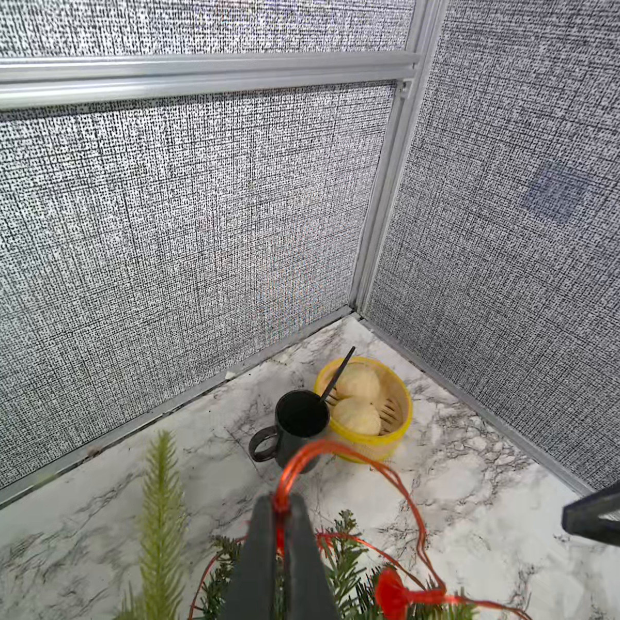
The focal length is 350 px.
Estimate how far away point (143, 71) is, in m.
0.36
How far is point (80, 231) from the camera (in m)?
0.42
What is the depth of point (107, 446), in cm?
54.9
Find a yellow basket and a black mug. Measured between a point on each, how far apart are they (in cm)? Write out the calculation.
Yellow basket: pixel (374, 446), depth ~ 52.0 cm
Black mug: pixel (302, 412), depth ~ 54.0 cm
Difference in the image plane ~ 11.4 cm
Depth difference = 54.0 - 52.0 = 2.0 cm
Distance = sqrt(difference in the image plane**2 + depth difference**2) = sqrt(11.4**2 + 2.0**2) = 11.6 cm
